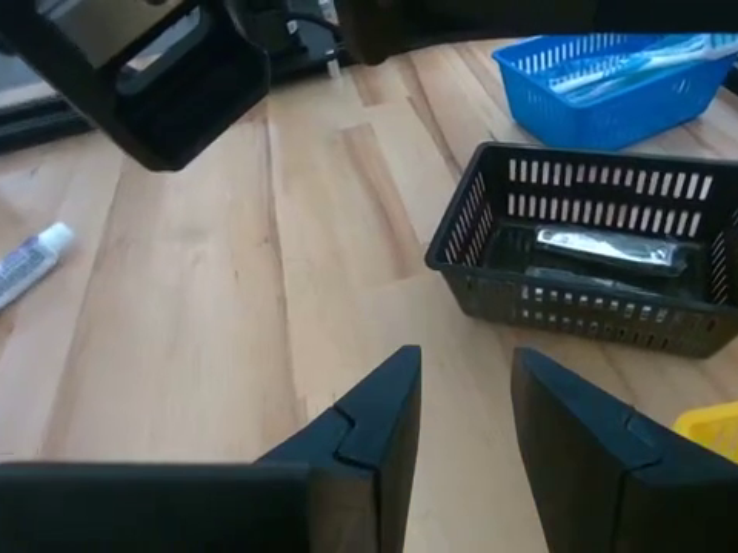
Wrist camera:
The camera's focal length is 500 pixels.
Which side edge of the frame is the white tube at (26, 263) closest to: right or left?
Left
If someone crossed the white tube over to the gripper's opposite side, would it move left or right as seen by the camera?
Right
